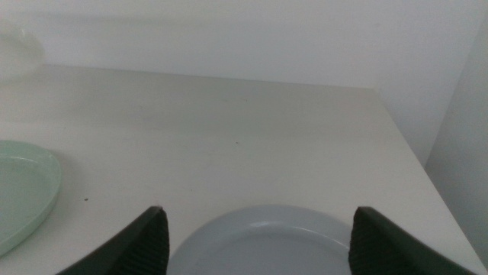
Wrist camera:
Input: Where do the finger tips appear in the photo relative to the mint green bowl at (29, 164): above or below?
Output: below
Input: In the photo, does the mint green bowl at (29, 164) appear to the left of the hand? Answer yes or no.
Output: yes
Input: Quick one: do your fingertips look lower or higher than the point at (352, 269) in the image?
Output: higher
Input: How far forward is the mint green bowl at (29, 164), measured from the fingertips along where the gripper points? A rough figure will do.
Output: 25 centimeters
